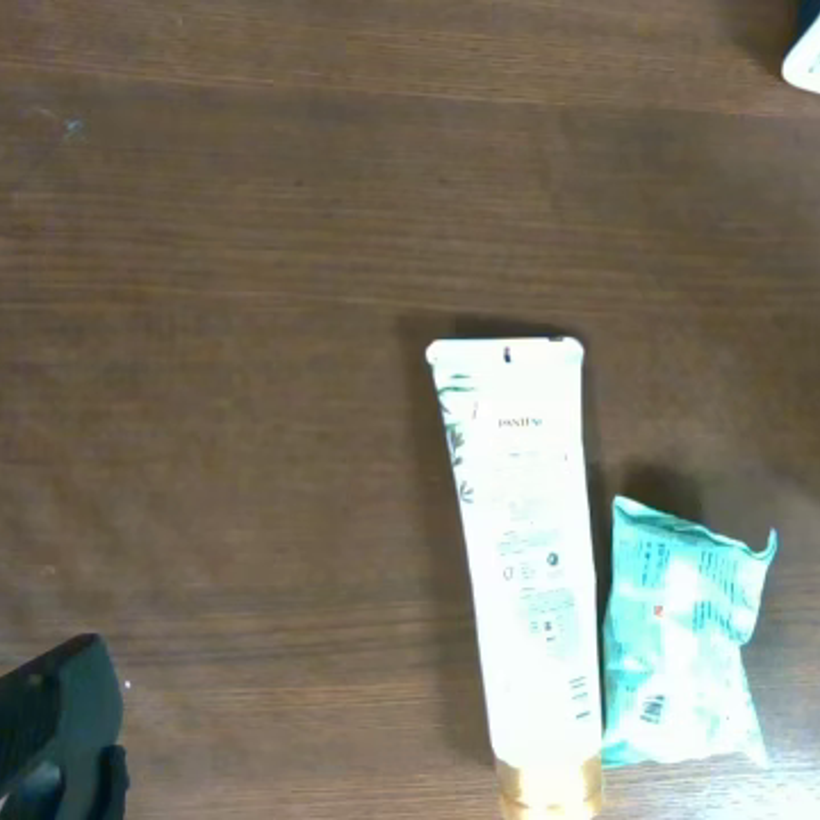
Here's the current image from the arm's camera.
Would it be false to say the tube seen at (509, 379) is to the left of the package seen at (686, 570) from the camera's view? No
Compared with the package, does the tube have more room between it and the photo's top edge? No
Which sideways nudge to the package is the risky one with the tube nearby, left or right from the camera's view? Left
